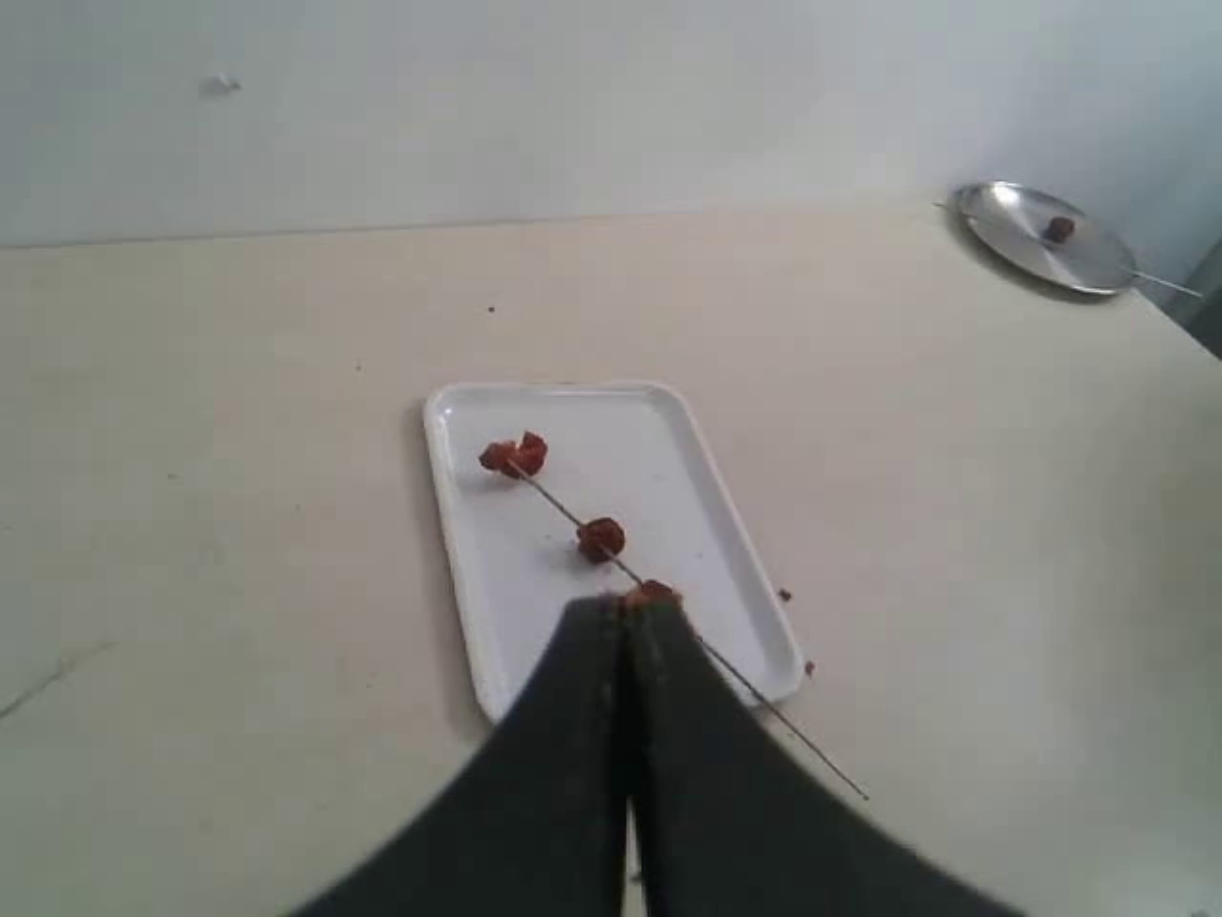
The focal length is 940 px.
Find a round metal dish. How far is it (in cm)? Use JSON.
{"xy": [1032, 237], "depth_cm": 101.7}
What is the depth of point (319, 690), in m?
0.48
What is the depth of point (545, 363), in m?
0.70
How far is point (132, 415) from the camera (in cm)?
57.7
